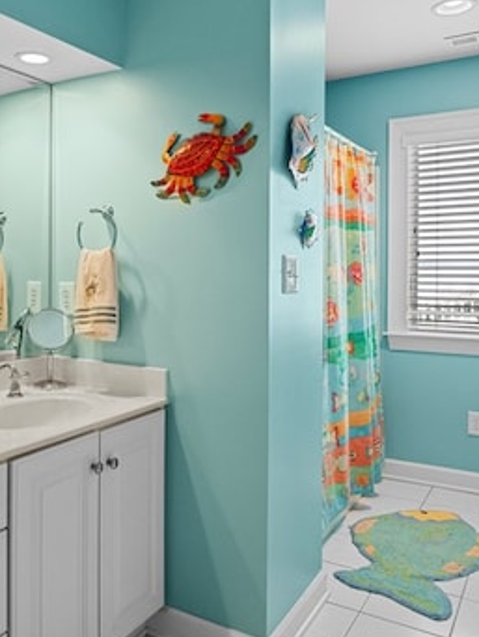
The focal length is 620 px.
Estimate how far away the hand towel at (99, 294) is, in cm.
226.0
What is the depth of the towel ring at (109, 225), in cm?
231.8
